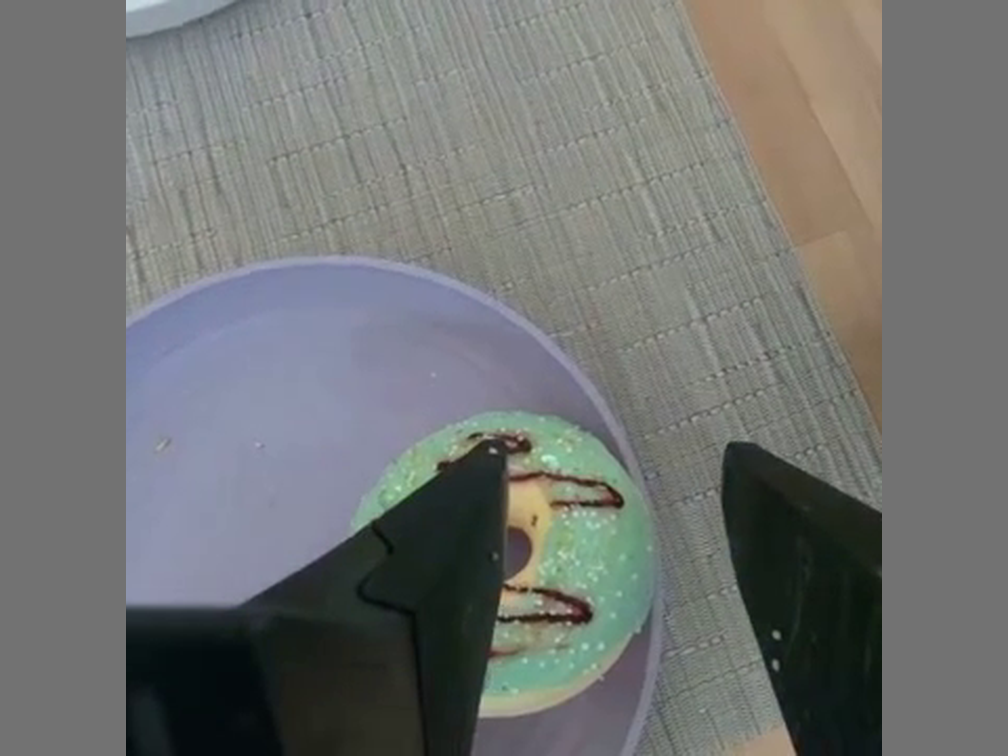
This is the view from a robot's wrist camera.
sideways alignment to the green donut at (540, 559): left by 13 millimeters
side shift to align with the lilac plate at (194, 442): left by 125 millimeters
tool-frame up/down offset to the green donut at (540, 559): down by 49 millimeters
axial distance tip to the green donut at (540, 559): 52 millimeters
